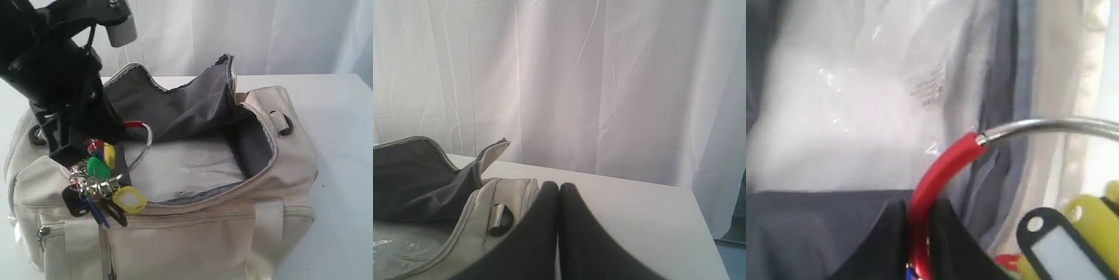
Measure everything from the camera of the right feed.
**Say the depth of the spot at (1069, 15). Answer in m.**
Close to 0.326 m.

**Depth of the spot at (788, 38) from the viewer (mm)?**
Estimated at 310 mm.

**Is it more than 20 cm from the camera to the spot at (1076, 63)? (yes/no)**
Yes.

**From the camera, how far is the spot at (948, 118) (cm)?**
Estimated at 30.3 cm.

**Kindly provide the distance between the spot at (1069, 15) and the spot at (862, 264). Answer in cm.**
About 31.3 cm, straight-line.

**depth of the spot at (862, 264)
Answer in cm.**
That's 7.8 cm.

